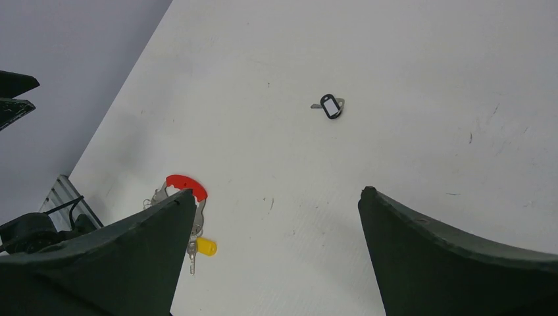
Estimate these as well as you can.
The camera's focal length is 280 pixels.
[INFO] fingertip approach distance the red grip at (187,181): 22.5 cm
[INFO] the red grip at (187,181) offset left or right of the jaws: left: 17.0 cm
